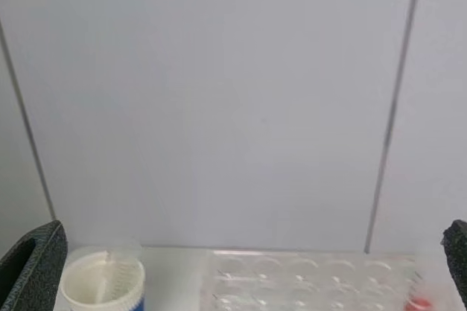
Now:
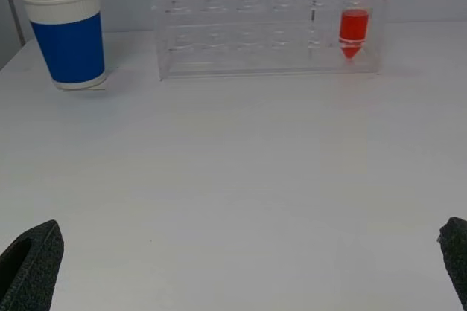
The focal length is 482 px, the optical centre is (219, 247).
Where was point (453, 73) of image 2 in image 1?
out of view
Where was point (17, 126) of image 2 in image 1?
out of view
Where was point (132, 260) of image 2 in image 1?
out of view
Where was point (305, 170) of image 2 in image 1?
out of view
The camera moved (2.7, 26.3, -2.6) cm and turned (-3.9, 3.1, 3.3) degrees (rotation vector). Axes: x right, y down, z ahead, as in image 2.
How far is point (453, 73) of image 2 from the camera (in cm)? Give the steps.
Same point in image 1: out of view, so can't triangulate
Estimated depth ~ 49.4 cm
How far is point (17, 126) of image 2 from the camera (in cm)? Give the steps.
Same point in image 1: out of view, so can't triangulate
Estimated depth ~ 45.5 cm
